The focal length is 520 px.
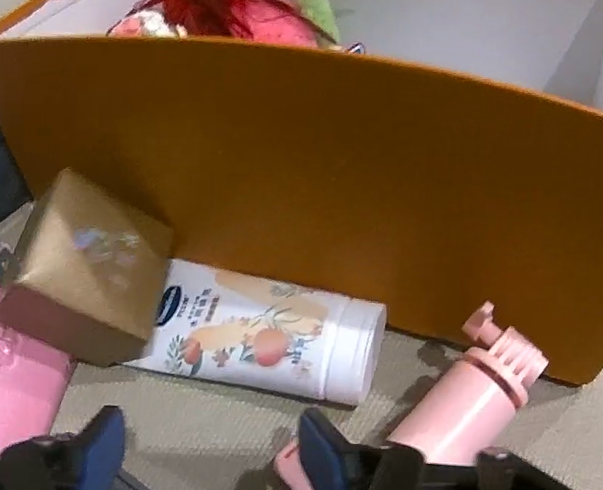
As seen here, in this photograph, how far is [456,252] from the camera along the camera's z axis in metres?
0.180

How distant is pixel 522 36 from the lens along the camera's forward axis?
0.311 meters

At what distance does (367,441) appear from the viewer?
19.2cm

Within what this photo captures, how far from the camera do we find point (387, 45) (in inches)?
14.15

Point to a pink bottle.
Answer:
(469, 402)

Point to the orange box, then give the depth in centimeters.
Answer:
(363, 170), 17.2 centimeters

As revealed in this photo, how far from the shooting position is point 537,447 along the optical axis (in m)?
0.188

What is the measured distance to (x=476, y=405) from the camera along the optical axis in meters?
0.163

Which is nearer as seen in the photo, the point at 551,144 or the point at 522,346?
the point at 551,144

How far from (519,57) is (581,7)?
5.9 cm

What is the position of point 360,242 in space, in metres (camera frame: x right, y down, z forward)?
(0.021, -0.001, 0.195)

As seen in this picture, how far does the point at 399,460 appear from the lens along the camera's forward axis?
0.299ft

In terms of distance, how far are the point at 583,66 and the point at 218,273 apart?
0.888 ft

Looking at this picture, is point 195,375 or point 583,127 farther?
point 195,375

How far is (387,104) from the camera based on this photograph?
153 millimetres

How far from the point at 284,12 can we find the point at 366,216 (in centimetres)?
18.2

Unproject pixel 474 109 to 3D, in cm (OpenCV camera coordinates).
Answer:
(5.0, -3.9, 14.3)

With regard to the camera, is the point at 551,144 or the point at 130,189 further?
the point at 130,189

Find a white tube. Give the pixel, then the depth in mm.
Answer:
(264, 342), 199 mm

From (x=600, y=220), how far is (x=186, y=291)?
0.169 metres
